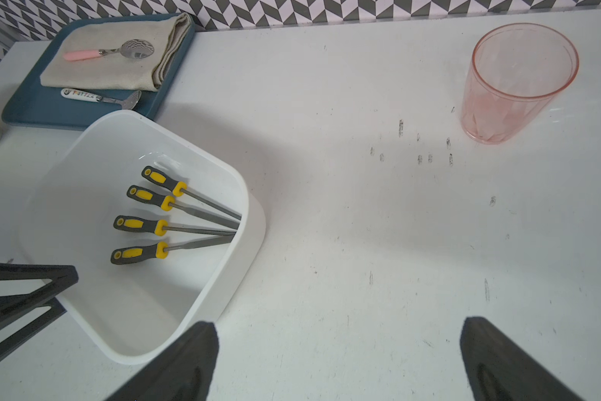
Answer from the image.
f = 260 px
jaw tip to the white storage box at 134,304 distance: 27.5 cm
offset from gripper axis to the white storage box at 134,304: 19.9 cm to the left, 14.5 cm down
